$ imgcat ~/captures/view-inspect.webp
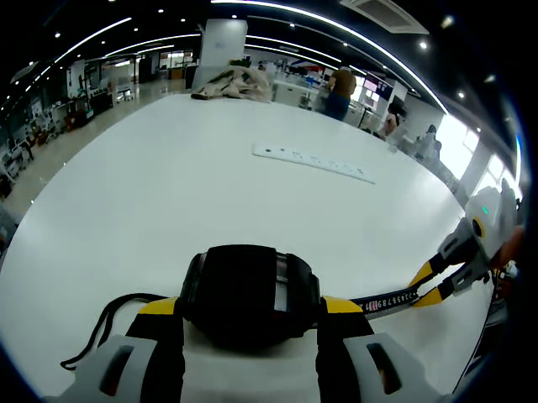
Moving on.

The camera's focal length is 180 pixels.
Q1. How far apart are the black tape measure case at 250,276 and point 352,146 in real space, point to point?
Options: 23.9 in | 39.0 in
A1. 23.9 in

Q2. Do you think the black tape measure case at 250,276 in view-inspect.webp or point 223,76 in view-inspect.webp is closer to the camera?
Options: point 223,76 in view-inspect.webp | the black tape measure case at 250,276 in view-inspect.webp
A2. the black tape measure case at 250,276 in view-inspect.webp

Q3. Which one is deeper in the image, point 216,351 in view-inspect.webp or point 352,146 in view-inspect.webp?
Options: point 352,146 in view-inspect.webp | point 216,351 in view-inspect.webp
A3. point 352,146 in view-inspect.webp

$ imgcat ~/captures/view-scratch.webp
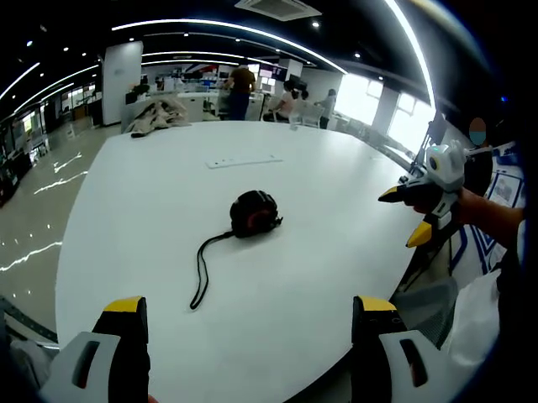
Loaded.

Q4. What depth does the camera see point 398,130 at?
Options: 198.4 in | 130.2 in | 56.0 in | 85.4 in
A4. 130.2 in

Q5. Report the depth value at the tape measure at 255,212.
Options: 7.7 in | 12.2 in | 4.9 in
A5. 12.2 in

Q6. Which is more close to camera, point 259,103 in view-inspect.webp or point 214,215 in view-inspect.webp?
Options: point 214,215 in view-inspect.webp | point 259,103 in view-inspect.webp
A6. point 214,215 in view-inspect.webp

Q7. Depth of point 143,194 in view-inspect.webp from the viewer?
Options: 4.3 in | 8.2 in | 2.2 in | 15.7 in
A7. 8.2 in

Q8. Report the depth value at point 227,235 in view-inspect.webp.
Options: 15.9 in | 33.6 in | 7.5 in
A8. 7.5 in

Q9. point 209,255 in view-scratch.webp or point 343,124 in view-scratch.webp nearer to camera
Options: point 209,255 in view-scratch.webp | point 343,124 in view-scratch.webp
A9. point 209,255 in view-scratch.webp

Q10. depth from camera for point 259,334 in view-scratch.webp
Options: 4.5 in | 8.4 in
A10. 8.4 in

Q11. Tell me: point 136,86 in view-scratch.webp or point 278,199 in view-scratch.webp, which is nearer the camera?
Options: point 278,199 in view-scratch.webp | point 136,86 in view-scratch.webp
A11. point 278,199 in view-scratch.webp

